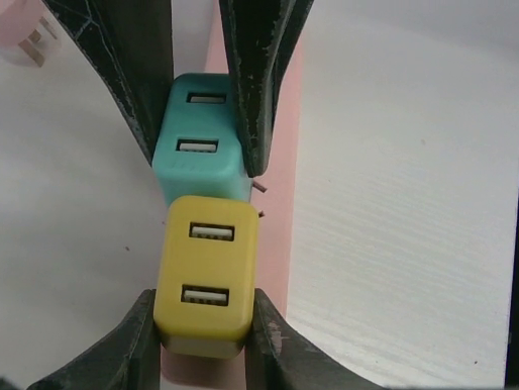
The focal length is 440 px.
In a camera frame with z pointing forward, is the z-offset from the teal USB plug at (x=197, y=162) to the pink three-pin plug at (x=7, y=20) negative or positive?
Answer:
positive
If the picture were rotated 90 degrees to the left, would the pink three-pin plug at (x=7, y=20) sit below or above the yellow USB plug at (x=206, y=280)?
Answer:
below
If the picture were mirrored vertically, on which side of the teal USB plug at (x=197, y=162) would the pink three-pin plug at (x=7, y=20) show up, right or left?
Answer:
left
